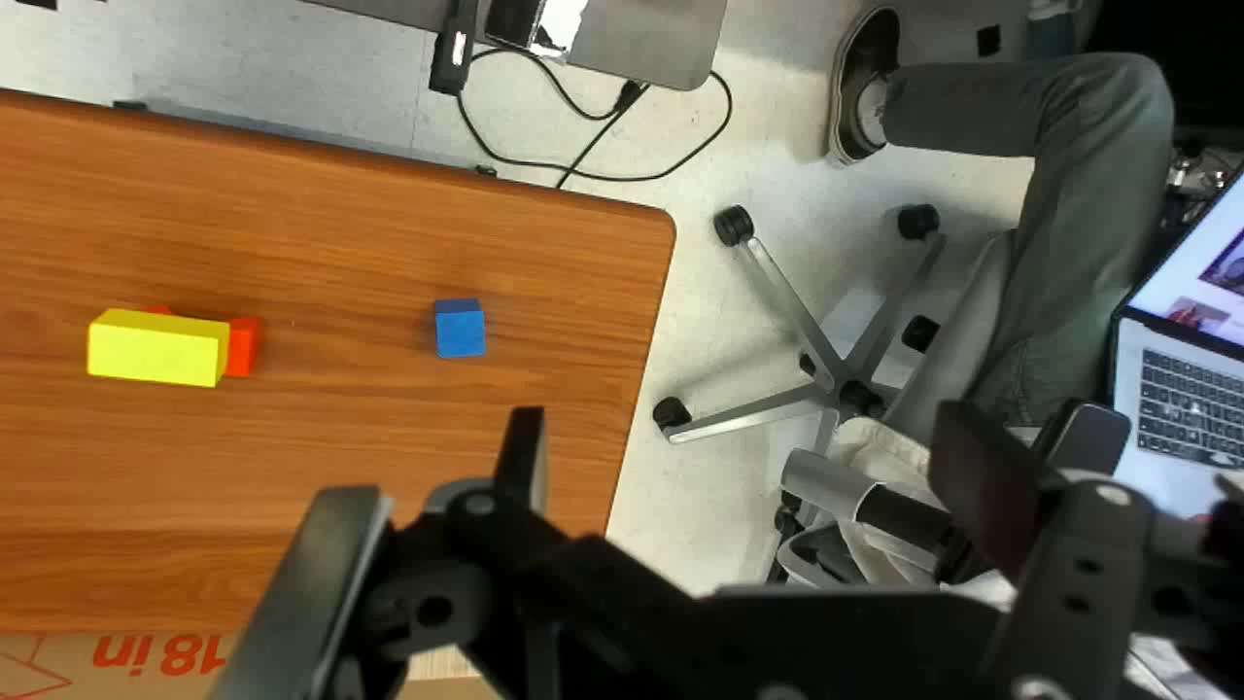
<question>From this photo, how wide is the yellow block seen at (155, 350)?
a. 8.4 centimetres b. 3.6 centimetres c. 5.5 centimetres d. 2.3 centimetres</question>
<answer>b.</answer>
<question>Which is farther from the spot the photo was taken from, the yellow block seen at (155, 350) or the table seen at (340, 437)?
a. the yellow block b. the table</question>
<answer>b.</answer>
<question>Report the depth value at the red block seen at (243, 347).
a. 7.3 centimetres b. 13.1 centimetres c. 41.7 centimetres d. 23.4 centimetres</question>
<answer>c.</answer>
